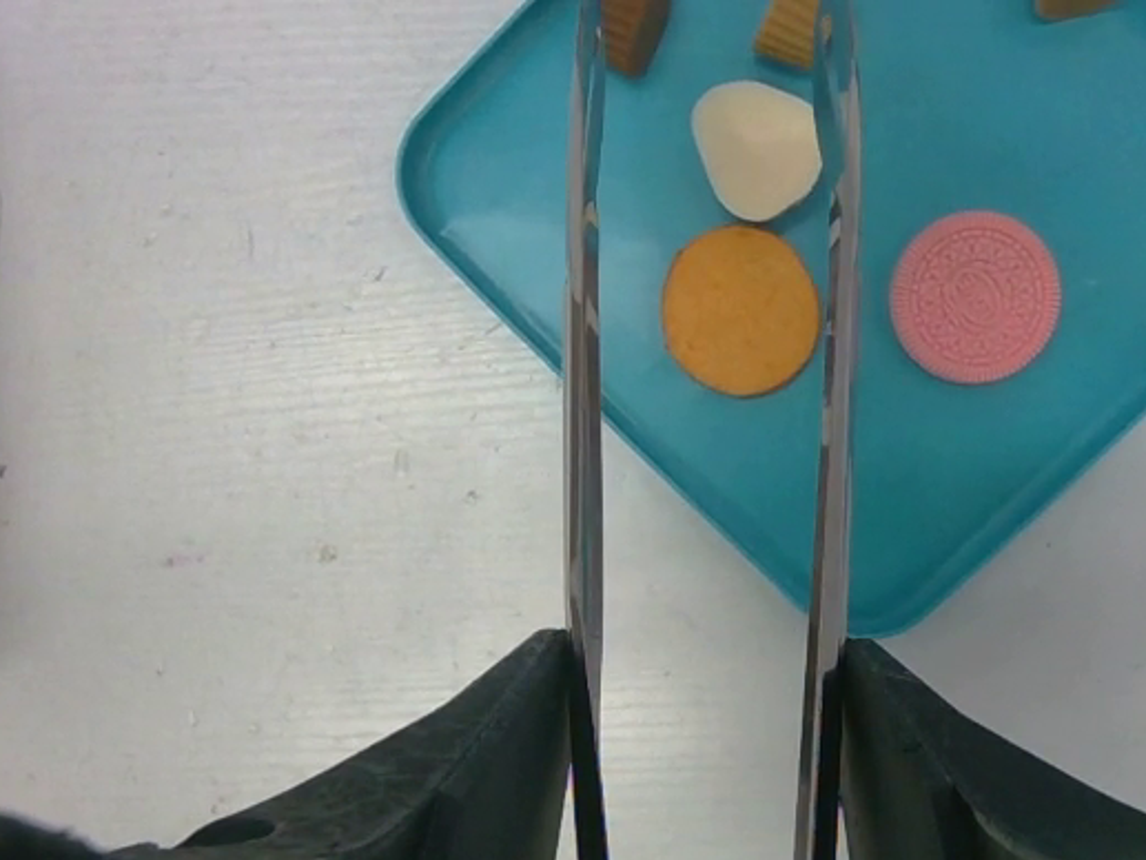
Operator: A robot computes the horizontal offset from the orange cookie near (741, 311) to the pink cookie near (976, 298) in image pixels, with x increasing rightward. Is that offset negative or positive?
Robot: positive
Operator: Suppose the picture is mirrored left-to-right. Is the pink cookie near (976, 298) then to the left or right of the orange cookie near (741, 311)?
Robot: left
Operator: Which way does the cream cookie near (759, 149) travel if it's shoved outward, away from the photo's middle, left or right?
Robot: right
